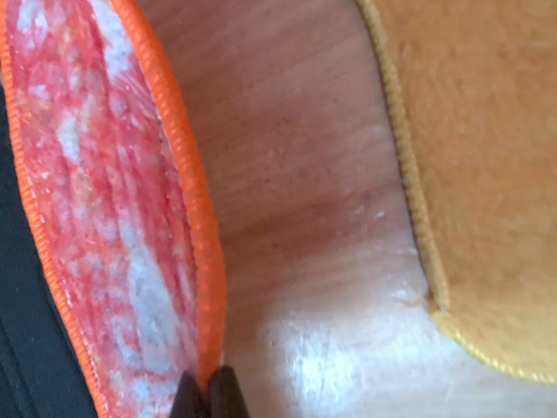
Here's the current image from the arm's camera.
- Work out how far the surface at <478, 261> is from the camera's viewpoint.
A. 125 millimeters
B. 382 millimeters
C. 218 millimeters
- A
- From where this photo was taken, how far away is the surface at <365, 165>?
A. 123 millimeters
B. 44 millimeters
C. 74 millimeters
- A
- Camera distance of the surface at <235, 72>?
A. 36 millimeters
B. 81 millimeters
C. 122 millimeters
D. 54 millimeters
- C
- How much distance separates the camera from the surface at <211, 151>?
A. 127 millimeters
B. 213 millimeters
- A
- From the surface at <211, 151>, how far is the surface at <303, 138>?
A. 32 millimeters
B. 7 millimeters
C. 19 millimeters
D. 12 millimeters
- A
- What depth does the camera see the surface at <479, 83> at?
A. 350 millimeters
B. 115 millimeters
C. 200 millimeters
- B
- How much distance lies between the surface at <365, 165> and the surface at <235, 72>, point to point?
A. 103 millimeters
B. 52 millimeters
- B
